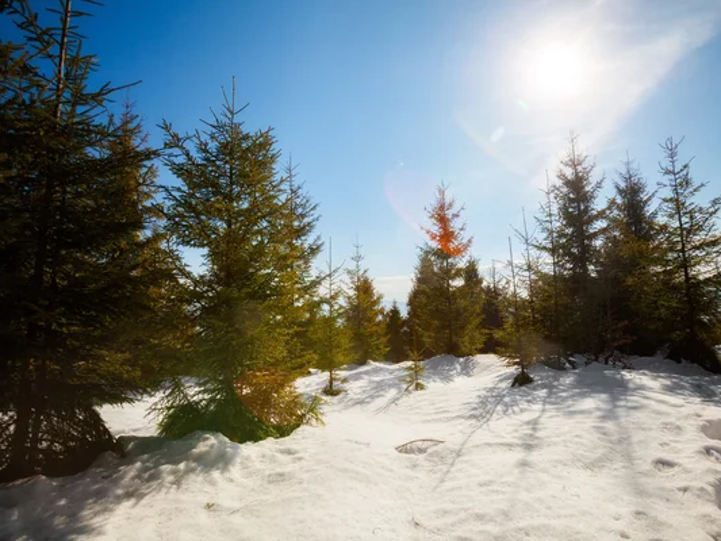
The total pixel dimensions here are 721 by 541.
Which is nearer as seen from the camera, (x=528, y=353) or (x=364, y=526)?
(x=364, y=526)

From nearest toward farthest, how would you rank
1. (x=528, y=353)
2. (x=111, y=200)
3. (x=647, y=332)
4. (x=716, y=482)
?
(x=716, y=482) → (x=111, y=200) → (x=528, y=353) → (x=647, y=332)

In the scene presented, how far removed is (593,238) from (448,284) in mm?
8321

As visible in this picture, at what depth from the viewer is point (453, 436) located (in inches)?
271

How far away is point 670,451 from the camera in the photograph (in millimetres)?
4886

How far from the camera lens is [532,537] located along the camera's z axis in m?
3.33

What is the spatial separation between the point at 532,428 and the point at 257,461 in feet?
18.1

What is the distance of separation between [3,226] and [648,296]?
20112mm

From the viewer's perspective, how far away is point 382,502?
4.40m

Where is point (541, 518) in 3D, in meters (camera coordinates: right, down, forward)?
(2.08, 2.84, 3.61)

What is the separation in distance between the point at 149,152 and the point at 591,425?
368 inches

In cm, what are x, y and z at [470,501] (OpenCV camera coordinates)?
(144, 302, 419)

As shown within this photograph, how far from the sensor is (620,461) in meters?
4.80

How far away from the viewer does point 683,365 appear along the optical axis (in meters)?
12.9

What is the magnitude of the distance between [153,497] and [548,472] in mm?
5481

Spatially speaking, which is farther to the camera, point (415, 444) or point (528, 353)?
point (528, 353)

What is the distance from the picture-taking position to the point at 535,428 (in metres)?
6.70

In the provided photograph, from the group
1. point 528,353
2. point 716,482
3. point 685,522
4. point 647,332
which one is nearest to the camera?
point 685,522

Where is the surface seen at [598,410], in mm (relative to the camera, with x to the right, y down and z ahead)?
(5502, 3234, 7232)

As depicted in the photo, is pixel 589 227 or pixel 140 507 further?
pixel 589 227

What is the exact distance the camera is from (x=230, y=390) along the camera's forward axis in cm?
713

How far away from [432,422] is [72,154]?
955 cm

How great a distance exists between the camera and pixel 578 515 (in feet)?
11.8
